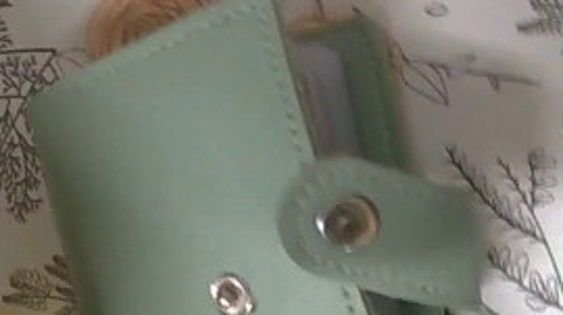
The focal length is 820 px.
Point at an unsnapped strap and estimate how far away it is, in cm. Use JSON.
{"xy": [388, 228], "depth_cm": 14.0}
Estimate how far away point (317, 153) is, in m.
0.144
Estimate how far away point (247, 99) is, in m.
0.147
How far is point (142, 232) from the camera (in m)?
0.161
